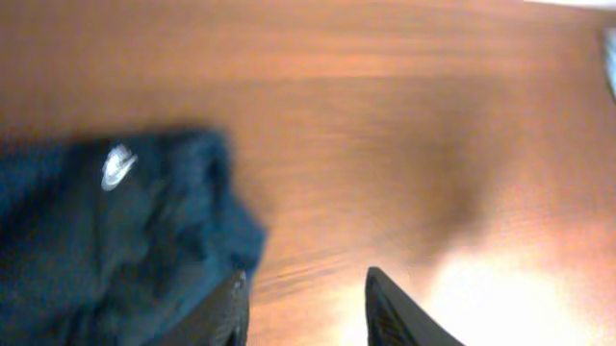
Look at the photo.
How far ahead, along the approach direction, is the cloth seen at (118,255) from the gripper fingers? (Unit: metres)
0.154 m
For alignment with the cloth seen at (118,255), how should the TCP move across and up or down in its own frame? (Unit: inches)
7.0 in left / 4.8 in down
